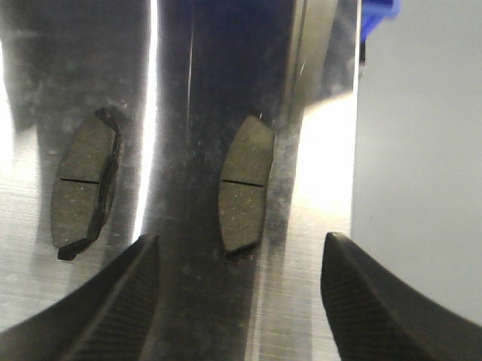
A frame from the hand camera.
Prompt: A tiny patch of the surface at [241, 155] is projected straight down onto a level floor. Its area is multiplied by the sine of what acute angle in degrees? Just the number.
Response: 87

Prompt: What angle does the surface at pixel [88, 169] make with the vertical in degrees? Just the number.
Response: 86

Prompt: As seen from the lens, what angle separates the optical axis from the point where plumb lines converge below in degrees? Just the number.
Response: 14

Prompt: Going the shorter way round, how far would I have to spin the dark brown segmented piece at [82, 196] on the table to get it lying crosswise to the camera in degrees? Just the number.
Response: 86

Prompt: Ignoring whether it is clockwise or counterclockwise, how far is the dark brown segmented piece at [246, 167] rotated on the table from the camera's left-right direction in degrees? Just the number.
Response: 81

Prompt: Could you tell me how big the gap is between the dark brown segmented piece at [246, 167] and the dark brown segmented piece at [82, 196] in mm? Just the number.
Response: 79

